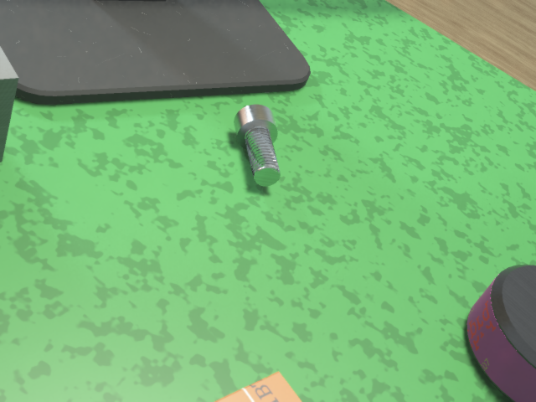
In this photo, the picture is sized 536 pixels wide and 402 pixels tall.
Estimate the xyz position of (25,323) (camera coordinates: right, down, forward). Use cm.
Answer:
(-10.6, 5.4, 37.1)

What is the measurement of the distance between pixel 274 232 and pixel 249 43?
170mm

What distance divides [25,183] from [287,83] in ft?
0.675

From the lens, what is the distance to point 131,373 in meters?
0.372

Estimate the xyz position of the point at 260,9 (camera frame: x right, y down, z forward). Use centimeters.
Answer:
(-0.5, -14.1, 62.3)

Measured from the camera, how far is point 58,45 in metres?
0.505

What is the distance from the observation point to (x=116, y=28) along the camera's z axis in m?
0.540

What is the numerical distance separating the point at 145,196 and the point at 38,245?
7.1cm

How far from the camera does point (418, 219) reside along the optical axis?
0.525m

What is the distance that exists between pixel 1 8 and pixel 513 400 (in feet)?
1.211

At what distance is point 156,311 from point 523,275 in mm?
202

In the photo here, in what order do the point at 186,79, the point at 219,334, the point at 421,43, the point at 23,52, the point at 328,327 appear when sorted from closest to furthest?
1. the point at 219,334
2. the point at 328,327
3. the point at 23,52
4. the point at 186,79
5. the point at 421,43

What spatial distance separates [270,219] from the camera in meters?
0.477

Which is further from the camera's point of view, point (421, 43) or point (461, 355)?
point (421, 43)

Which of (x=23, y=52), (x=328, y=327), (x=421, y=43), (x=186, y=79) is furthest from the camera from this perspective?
(x=421, y=43)

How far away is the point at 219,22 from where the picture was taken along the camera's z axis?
1.934ft

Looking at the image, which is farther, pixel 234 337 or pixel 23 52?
pixel 23 52

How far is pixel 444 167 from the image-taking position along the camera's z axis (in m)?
0.577

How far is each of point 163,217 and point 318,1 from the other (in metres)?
0.309

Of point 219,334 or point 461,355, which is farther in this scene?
point 461,355

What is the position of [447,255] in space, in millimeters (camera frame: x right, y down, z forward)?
(108, 33, 510)

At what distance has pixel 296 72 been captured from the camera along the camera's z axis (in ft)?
1.897

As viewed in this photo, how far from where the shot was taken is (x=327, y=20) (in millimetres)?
669
